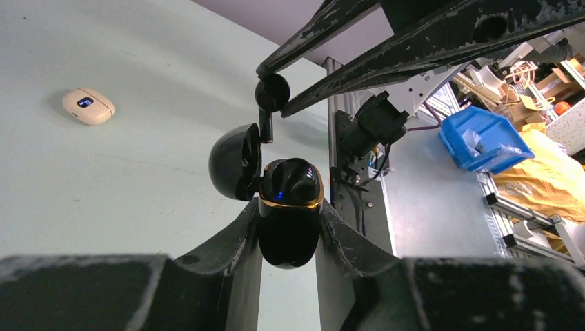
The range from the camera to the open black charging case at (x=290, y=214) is 3.8 inches.
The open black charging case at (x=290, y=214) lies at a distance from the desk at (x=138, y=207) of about 12.8 inches.
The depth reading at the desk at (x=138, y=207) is 14.2 inches.
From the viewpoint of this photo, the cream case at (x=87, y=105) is 14.8 inches away.
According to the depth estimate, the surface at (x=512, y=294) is 1.2 inches from the camera.
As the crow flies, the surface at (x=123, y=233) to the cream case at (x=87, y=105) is 6.8 inches.
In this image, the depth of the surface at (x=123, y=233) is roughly 13.2 inches.
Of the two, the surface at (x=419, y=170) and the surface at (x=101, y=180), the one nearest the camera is the surface at (x=101, y=180).
